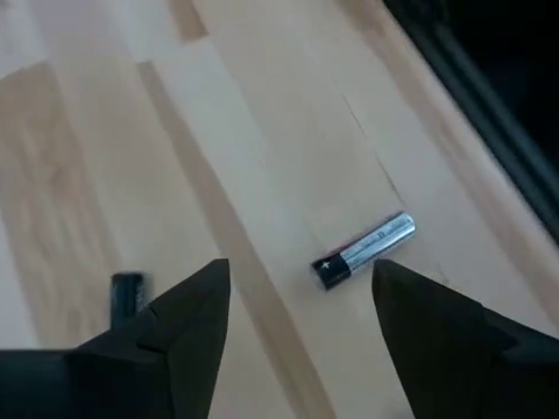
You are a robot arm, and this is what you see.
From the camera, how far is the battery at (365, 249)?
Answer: around 16.5cm
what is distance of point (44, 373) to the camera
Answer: around 3.4cm
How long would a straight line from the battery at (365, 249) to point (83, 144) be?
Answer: around 14.6cm
